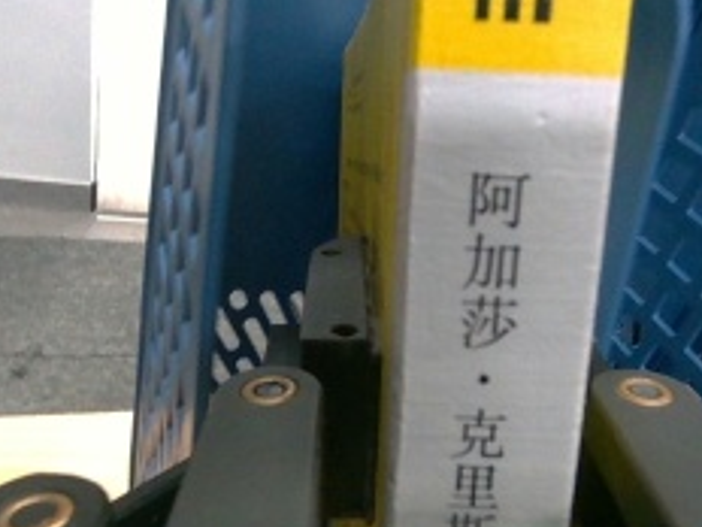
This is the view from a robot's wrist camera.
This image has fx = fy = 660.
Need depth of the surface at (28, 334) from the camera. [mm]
Depth: 1220 millimetres.
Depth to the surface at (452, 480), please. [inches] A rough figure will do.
Its depth is about 3 inches.
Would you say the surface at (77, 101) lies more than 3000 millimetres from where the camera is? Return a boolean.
False
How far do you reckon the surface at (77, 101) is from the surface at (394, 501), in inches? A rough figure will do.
Just about 61 inches.
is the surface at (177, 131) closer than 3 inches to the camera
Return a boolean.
False
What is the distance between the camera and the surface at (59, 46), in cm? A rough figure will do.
140 centimetres, roughly.
